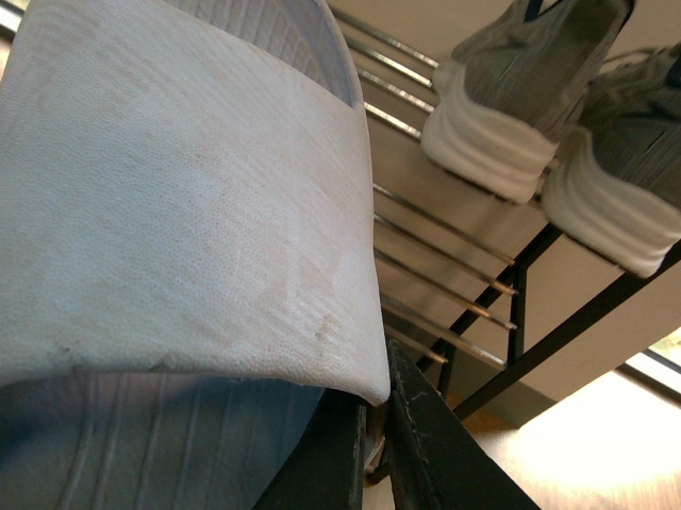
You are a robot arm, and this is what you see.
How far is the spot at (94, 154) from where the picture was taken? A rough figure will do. ~6 cm
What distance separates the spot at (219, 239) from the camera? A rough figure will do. ~6 cm
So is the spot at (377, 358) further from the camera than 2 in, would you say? yes
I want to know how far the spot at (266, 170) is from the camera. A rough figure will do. ~7 cm
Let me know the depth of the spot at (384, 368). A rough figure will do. ~8 cm
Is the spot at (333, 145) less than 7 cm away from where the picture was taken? no
